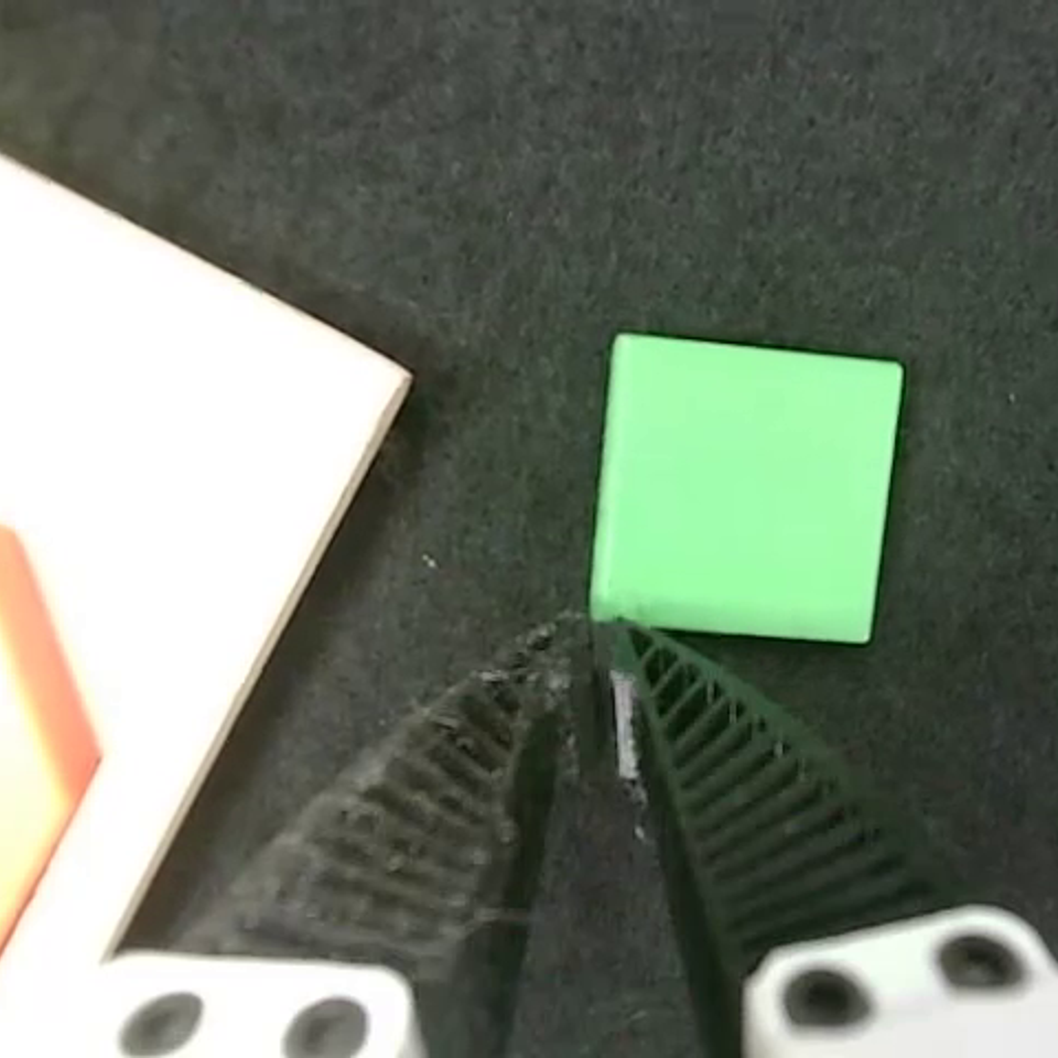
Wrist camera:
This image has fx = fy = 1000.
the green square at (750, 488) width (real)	37 millimetres.
